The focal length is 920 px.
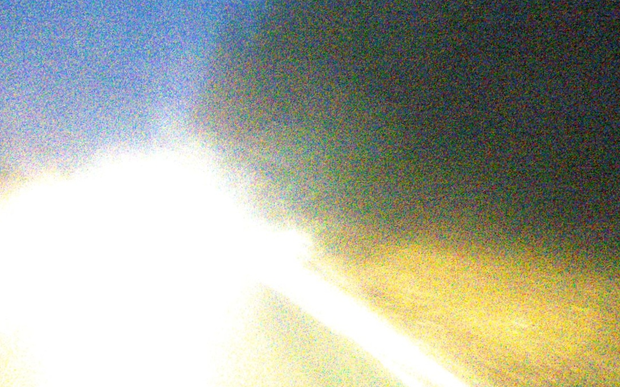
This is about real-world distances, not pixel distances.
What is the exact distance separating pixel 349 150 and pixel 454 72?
23248 millimetres

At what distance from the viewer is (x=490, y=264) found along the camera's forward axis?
1476cm

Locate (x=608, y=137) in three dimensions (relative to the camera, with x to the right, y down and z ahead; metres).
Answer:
(5.22, -0.93, 16.57)

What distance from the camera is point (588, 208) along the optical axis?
1390cm

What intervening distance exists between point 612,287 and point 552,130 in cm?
901

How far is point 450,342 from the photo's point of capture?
10687 mm

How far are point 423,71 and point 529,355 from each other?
62.0 feet

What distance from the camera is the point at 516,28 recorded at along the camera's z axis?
22042 mm

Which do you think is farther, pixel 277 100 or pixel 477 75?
pixel 277 100

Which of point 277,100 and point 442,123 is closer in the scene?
point 442,123

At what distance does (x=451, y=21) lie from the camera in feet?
85.4

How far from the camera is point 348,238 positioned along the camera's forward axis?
3166 centimetres

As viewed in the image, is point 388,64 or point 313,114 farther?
point 313,114

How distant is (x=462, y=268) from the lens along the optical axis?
52.4 feet

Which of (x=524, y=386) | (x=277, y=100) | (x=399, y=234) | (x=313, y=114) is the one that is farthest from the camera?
(x=277, y=100)

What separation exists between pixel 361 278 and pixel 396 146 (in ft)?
59.0

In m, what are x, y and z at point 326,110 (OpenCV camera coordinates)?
(0.84, -4.06, 47.62)

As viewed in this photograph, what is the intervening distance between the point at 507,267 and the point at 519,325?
2999 mm

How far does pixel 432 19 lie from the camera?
26.1 meters

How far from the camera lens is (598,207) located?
13484 mm

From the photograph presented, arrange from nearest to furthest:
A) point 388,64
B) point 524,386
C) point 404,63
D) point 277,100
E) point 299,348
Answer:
1. point 524,386
2. point 299,348
3. point 404,63
4. point 388,64
5. point 277,100

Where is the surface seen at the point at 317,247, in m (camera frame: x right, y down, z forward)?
(0.27, 1.89, 33.55)

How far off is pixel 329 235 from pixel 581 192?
821 inches
